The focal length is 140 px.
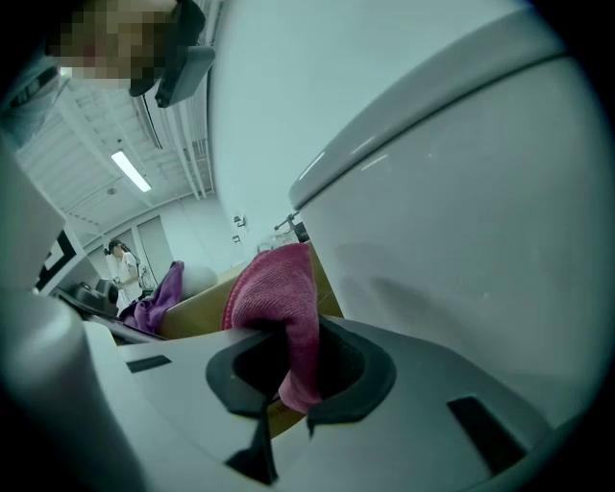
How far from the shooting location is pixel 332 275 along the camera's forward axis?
0.155 metres

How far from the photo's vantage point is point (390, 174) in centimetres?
6.7

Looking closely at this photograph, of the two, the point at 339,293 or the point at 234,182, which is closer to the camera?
the point at 339,293

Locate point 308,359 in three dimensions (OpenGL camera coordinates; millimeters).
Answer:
(3, -76, -78)

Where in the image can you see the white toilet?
(452, 221)

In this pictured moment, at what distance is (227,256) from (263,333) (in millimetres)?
3899

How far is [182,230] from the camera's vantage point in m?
3.026

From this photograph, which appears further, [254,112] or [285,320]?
[254,112]

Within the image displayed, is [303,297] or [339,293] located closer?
[303,297]

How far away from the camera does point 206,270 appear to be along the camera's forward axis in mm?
278

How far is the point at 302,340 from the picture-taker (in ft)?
0.255

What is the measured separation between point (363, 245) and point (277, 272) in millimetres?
65

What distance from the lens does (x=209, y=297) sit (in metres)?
0.197

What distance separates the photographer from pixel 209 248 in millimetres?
3284

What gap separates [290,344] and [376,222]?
0.306 feet

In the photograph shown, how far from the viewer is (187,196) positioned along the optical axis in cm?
315.6

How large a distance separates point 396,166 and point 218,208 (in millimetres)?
4212

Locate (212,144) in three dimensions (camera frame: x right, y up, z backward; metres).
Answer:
(-1.317, 1.397, -1.658)

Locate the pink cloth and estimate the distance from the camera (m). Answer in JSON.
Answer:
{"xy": [277, 294], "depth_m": 0.085}
